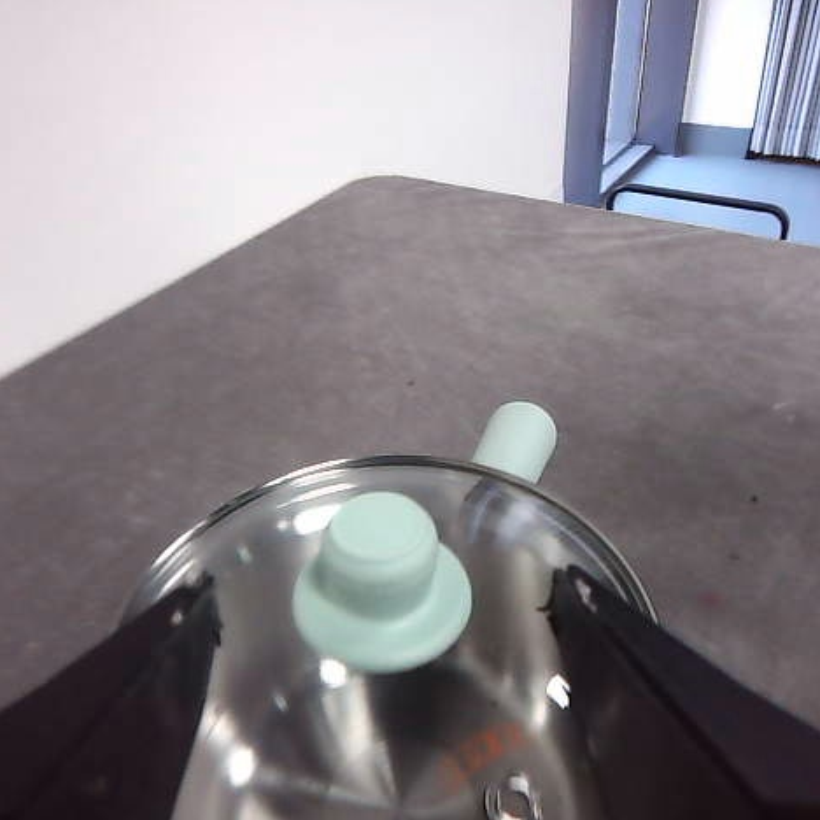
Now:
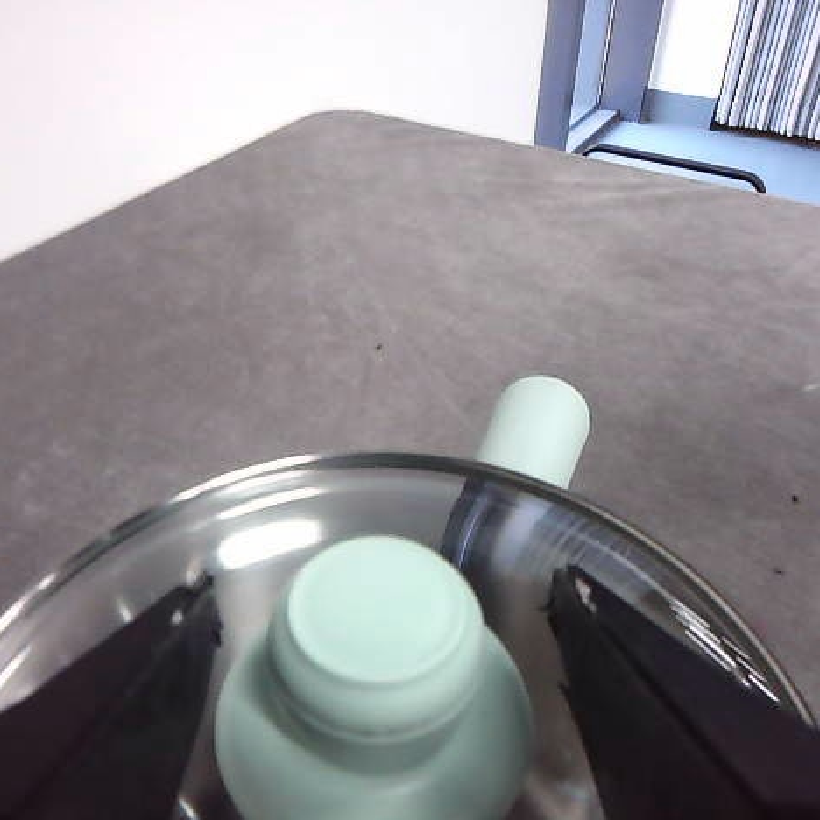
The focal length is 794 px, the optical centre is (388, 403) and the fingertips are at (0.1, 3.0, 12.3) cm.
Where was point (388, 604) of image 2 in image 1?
[384, 523]
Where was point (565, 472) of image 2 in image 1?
[534, 471]
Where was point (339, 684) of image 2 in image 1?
[356, 561]
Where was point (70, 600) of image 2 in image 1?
[212, 540]
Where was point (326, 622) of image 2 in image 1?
[350, 532]
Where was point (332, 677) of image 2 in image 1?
[352, 558]
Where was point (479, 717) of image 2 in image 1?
[438, 590]
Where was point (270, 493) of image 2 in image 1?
[325, 485]
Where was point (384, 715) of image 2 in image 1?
[381, 576]
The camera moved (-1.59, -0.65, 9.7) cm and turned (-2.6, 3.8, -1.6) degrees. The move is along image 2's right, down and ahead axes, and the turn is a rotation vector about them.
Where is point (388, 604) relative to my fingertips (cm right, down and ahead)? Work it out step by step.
Match in image 1: (384, 523)
Lens distortion: small
Without the rotation = (384, 523) rotated by (2.6, -3.8, 1.6) degrees = (329, 486)
Disparity in y = 486 - 604 = -118 px
Pixels from centre = 486 - 403 = 83 px
Depth = (focal length * move down - pixels from centre * move ahead) / disparity = (794 * (-0.65) - 83 * 9.7) / (-118) = (-516.1 - 805.1) / (-118) = -1321.2 / (-118) = 11.2 cm
Right of the camera = (x - centre x) * depth / focal length = (388 - 388) * 11.2 / 794 = 0.0 cm
Down from the camera = (y - centre y) * depth / focal length = (604 - 403) * 11.2 / 794 = 2.8 cm
From the fingertips = (right, down, depth) - fingertips = (0.0, 2.8, 11.2) - (0.1, 3.0, 12.3) = (-0.1, -0.2, -1.1) cm
Between the fingers? yes
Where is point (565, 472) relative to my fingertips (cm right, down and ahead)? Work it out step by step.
Match in image 1: (534, 471)
Lens distortion: small
Without the rotation = (534, 471) rotated by (2.6, -3.8, 1.6) degrees = (478, 438)
Disparity in x = 478 - 565 = -87 px
Pixels from centre = 478 - 388 = 90 px
Depth = (focal length * move right - pixels from centre * move ahead) / disparity = (794 * (-1.59) - 90 * 9.7) / (-87) = (-1262.46 - 873) / (-87) = -2135.46 / (-87) = 24.5 cm
Right of the camera = (x - centre x) * depth / focal length = (565 - 388) * 24.5 / 794 = 5.5 cm
Down from the camera = (y - centre y) * depth / focal length = (472 - 403) * 24.5 / 794 = 2.1 cm
From the fingertips = (right, down, depth) - fingertips = (5.5, 2.1, 24.5) - (0.1, 3.0, 12.3) = (5.4, -0.9, 12.2) cm
Between the fingers? no
